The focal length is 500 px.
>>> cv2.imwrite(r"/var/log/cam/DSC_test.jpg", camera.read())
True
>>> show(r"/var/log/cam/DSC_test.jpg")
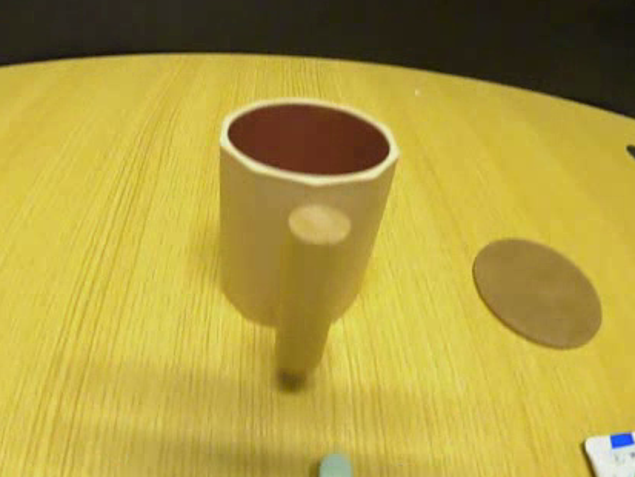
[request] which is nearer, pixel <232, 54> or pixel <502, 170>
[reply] pixel <502, 170>
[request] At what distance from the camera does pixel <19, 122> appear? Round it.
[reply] 36 centimetres
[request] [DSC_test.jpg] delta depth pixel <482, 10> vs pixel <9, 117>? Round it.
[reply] 12 centimetres
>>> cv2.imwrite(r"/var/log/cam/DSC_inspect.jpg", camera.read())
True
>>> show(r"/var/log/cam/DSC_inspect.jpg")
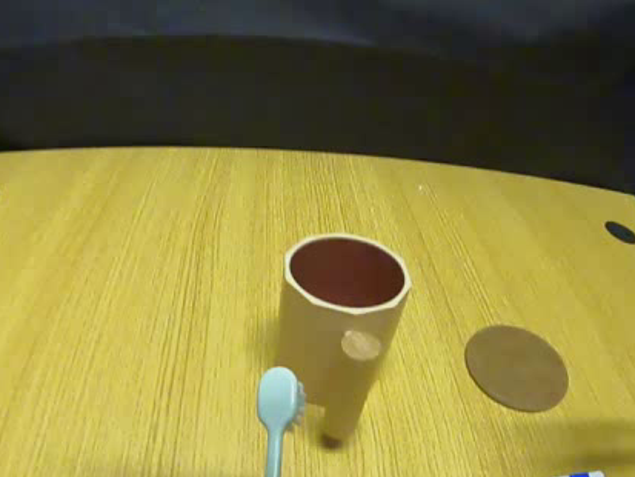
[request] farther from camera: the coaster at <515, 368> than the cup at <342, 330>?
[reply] yes
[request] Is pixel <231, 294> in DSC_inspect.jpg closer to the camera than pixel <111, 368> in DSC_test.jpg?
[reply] no
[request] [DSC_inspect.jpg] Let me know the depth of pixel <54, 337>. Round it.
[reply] 31 centimetres
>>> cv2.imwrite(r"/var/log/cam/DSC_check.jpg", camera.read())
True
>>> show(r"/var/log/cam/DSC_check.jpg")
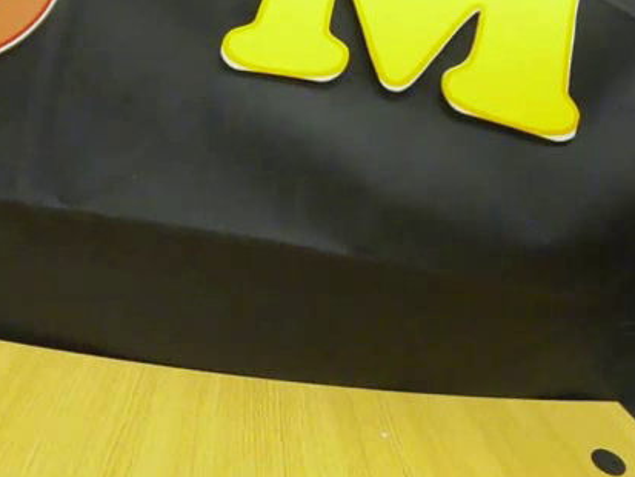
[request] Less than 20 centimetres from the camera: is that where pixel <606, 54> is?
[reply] no
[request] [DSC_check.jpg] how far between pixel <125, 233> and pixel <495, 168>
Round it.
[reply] 36 centimetres
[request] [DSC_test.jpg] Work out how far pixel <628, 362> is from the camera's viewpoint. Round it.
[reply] 23 centimetres
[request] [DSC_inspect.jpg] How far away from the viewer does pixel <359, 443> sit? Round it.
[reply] 27 centimetres
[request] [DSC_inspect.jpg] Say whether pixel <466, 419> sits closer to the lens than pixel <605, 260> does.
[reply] yes
